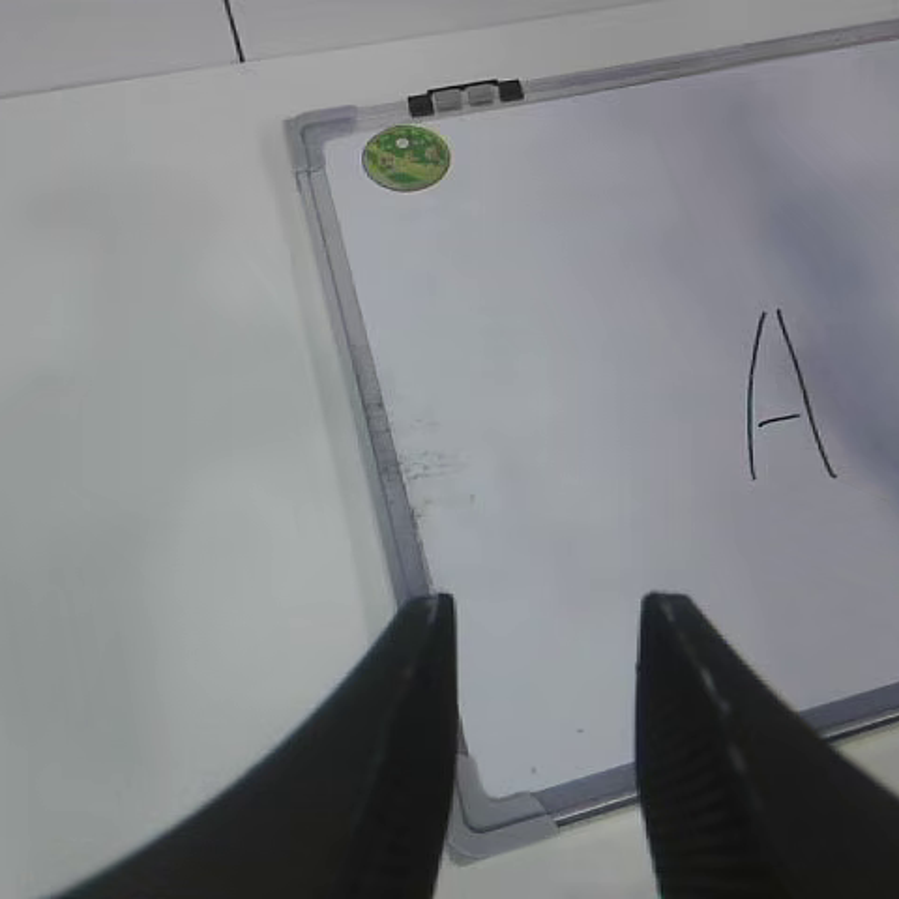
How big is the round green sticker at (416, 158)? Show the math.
Actual span ≈ 5.4 cm
Opposite edges: (364, 158), (450, 158)
Span in the image = 450 - 364 = 86 px
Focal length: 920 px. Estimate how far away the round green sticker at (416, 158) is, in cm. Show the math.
Depth = focal length · actual span / span in the image = 920 · 5.4 / 86 = 57.8 cm
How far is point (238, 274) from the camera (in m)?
0.54
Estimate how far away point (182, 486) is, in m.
0.48
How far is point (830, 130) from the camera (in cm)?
61.4
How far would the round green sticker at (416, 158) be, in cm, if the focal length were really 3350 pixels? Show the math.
Depth = focal length · actual span / span in the image = 3350 · 5.4 / 86 = 210.3 cm
